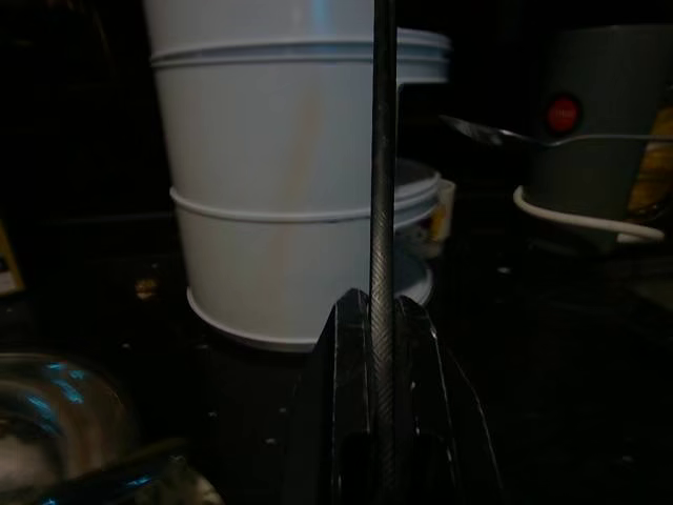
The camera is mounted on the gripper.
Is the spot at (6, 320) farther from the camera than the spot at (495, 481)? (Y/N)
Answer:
Y
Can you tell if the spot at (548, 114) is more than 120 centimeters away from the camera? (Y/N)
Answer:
N
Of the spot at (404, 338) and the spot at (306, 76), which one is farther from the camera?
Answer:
the spot at (306, 76)
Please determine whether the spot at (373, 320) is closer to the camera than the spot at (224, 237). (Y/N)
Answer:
Y
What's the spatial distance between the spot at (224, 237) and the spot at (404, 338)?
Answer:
roughly 23.8 centimeters
